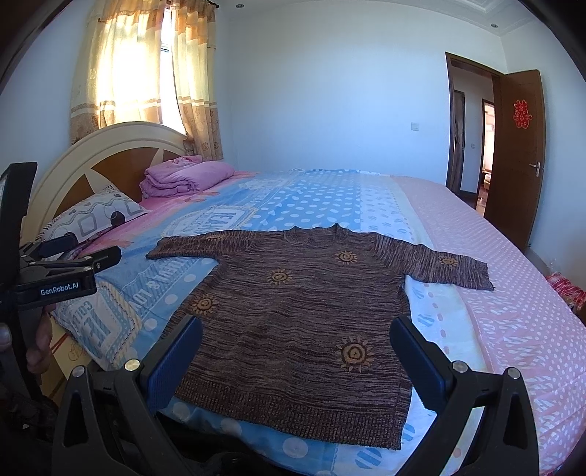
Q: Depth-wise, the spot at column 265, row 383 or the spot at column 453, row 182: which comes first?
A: The spot at column 265, row 383 sits closer.
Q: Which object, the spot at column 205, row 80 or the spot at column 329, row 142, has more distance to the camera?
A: My answer is the spot at column 329, row 142.
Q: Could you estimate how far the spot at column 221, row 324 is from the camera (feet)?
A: Depth: 1.1 feet.
